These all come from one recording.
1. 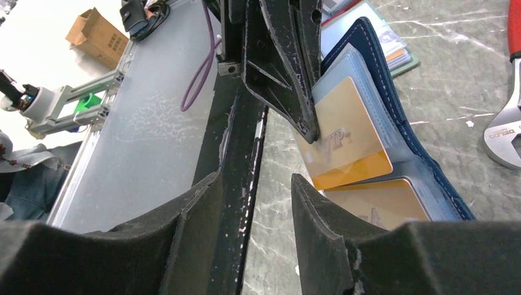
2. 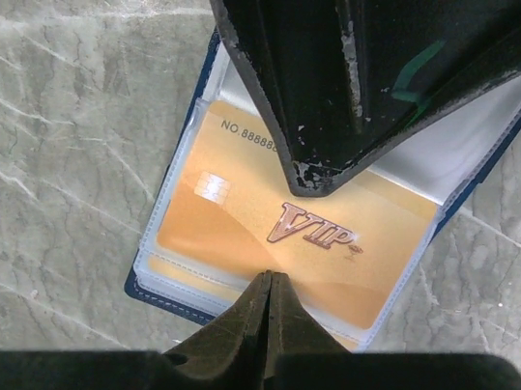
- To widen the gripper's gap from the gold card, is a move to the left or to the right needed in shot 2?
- left
